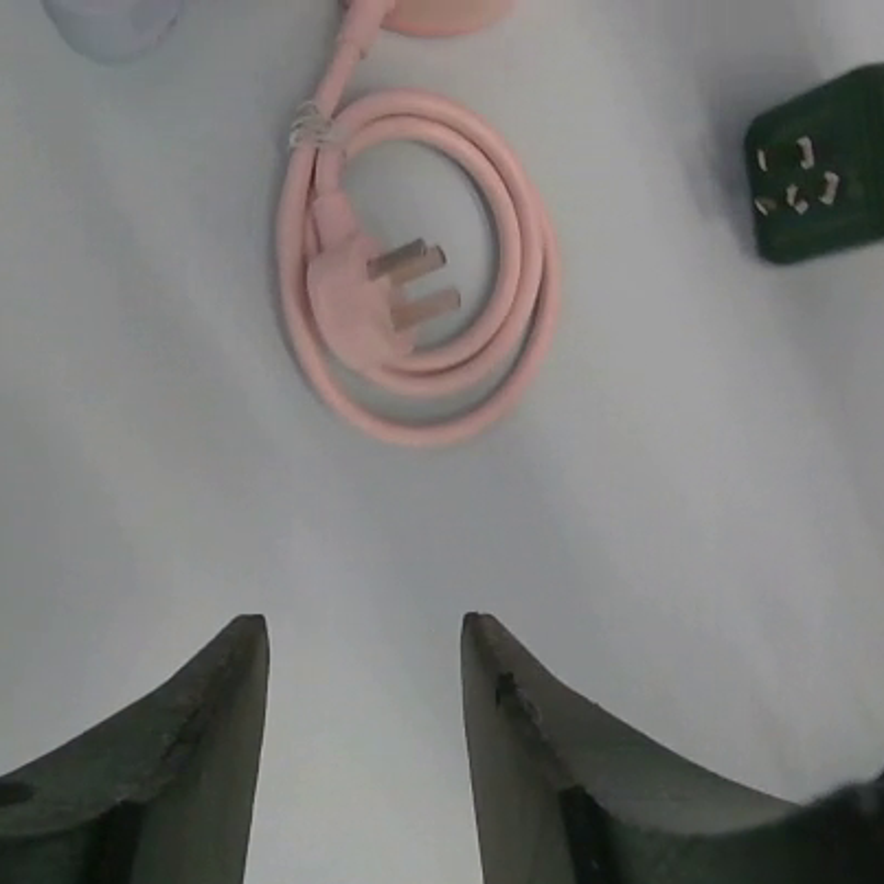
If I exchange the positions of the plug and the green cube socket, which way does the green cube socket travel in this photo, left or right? Left
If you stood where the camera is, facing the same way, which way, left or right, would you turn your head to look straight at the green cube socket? Right
